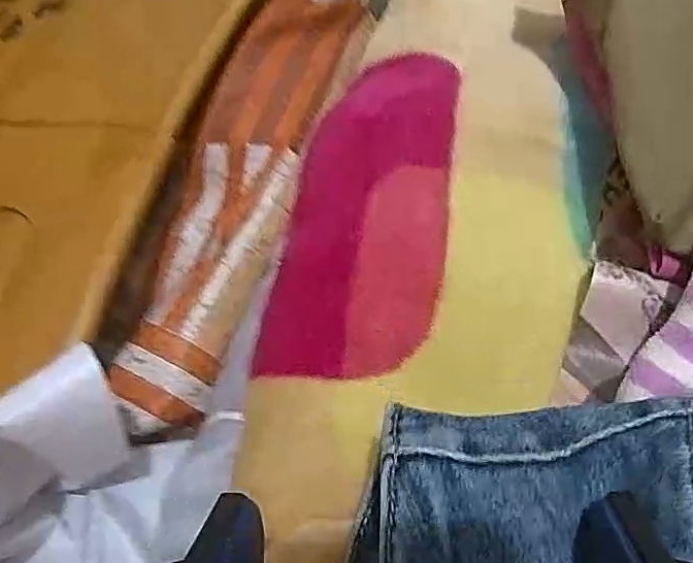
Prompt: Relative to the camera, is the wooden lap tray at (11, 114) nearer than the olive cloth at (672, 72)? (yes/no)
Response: No.

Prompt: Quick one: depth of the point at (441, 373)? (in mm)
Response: It's 178 mm away.

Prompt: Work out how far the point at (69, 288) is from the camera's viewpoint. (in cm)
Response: Maybe 25.3 cm.

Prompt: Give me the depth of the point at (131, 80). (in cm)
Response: That's 30.7 cm.

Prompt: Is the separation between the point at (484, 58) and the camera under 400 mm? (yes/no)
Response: Yes.

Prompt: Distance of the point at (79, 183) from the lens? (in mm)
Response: Looks like 278 mm.

